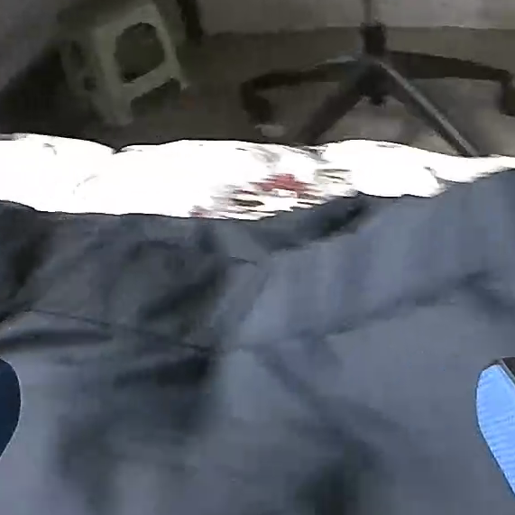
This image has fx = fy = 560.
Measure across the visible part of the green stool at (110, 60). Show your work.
True span ≈ 31.1 cm
Edge pixels: (67, 79), (170, 34)
Span in pixels = √((170 - 67)² + (79 - 34)²) = 112 px
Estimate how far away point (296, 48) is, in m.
1.62
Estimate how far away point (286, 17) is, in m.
1.73
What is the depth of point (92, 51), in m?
1.35
